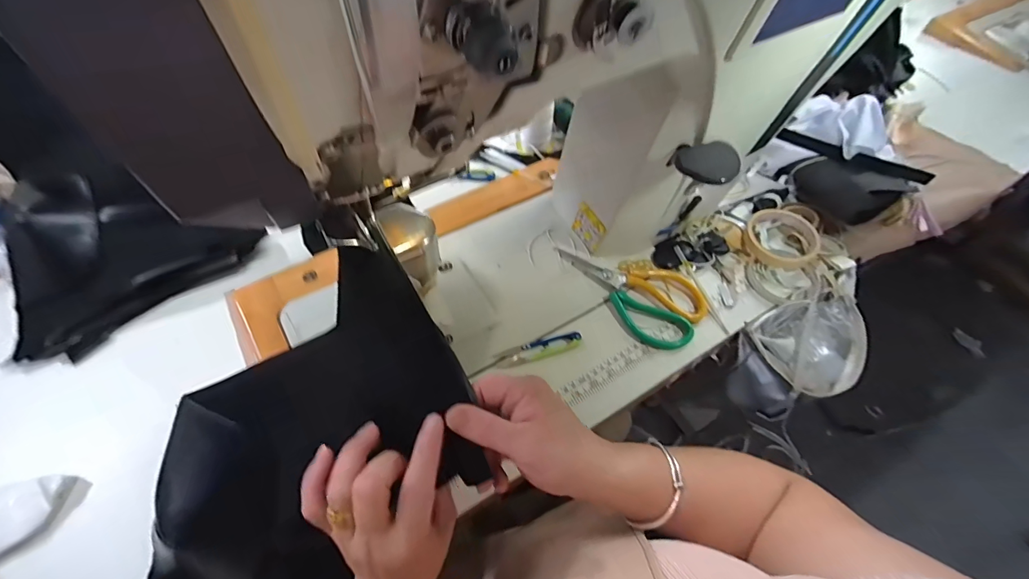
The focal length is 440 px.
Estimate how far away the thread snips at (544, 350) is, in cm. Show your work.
Opposite edges: (497, 362), (581, 336)
Actual size across the view ≈ 10.1 cm
Apparent size = √((581 - 497)² + (362 - 336)²) = 88 px
Distance from the camera = focal length · actual size / apparent size = 440 · 10.1 / 88 = 50.5 cm
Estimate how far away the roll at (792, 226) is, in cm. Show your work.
Opposite edges: (743, 239), (821, 239)
Actual size across the view ≈ 10.3 cm
Apparent size = 821 - 743 = 78 px
Distance from the camera = focal length · actual size / apparent size = 440 · 10.3 / 78 = 58.1 cm
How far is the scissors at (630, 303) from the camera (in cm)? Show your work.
Opposite edges: (556, 248), (690, 342)
Actual size across the view ≈ 20.5 cm
Apparent size = √((690 - 556)² + (342 - 248)²) = 164 px
Distance from the camera = focal length · actual size / apparent size = 440 · 20.5 / 164 = 55.0 cm
